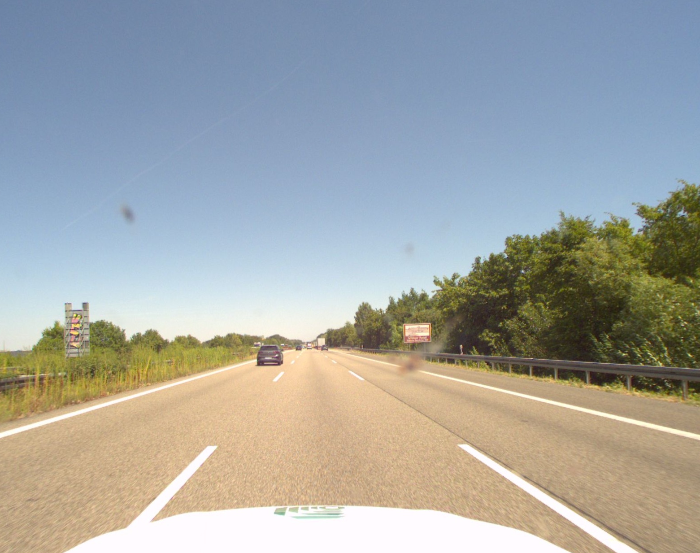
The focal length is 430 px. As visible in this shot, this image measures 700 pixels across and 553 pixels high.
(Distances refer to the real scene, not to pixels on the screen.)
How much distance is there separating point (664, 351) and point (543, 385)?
203 inches

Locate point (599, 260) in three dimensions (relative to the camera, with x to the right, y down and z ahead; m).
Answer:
(10.39, -0.50, 19.96)

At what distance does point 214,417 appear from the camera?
854cm

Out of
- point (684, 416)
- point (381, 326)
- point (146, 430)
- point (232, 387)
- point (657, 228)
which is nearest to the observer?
point (146, 430)

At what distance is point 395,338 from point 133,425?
57.0 meters

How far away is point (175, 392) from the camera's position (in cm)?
1346

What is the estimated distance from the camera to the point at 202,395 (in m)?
12.5

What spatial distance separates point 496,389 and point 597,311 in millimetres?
10278

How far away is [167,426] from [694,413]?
10.6 meters

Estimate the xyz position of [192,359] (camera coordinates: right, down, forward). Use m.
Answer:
(-9.91, 5.07, 25.80)

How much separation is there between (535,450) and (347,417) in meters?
3.66

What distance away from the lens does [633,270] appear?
20.0m

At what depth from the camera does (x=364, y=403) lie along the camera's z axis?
1068cm

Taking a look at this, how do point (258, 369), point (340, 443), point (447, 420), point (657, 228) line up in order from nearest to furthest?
point (340, 443) → point (447, 420) → point (657, 228) → point (258, 369)

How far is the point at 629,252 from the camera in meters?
19.9

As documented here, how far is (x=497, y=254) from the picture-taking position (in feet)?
110

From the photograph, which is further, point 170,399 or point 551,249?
point 551,249

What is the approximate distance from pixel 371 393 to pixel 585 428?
629 centimetres

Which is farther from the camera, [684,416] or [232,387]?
[232,387]

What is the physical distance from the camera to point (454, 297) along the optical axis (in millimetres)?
36680

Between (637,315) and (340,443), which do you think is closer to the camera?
(340,443)

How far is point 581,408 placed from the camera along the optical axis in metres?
10.0

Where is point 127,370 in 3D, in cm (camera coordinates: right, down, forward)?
(-923, 380, 1668)
